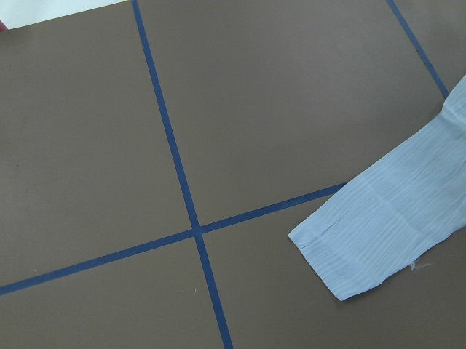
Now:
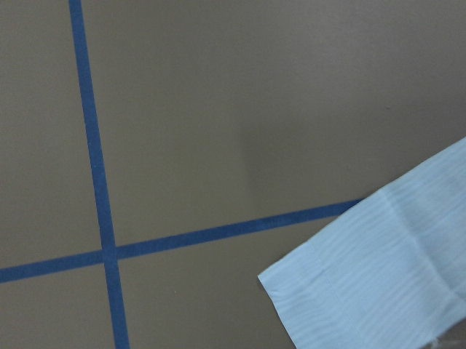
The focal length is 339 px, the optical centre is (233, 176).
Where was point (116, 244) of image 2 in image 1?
[200, 225]
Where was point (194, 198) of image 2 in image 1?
[242, 193]
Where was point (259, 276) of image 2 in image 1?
[288, 235]
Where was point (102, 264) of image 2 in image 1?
[193, 237]
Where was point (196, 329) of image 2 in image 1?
[254, 270]
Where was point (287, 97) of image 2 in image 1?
[290, 126]
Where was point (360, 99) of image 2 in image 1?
[337, 120]
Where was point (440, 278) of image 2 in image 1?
[410, 225]
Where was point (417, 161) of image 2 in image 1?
[382, 153]
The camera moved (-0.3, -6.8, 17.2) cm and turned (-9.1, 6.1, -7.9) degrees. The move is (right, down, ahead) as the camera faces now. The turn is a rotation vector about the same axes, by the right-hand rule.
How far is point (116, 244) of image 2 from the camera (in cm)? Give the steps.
Match in image 1: (200, 225)
Lens distortion: small
With the camera's turn undone = (200, 225) rotated by (9.1, -6.1, 7.9) degrees = (161, 164)
Parallax in y = 164 - 244 = -80 px
Pixels from centre = 164 - 176 = -12 px
Depth = (focal length · move down - pixels from centre · move ahead) / parallax = (339 · (-6.8) - (-12) · 17.2) / (-80) = (-2305.2 - (-206.4)) / (-80) = -2098.8 / (-80) = 26.2 cm
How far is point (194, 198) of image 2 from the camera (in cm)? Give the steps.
Match in image 1: (242, 193)
Lens distortion: small
With the camera's turn undone = (242, 193) rotated by (9.1, -6.1, 7.9) degrees = (207, 138)
Parallax in y = 138 - 198 = -60 px
Pixels from centre = 138 - 176 = -38 px
Depth = (focal length · move down - pixels from centre · move ahead) / parallax = (339 · (-6.8) - (-38) · 17.2) / (-60) = (-2305.2 - (-653.6)) / (-60) = -1651.6 / (-60) = 27.5 cm
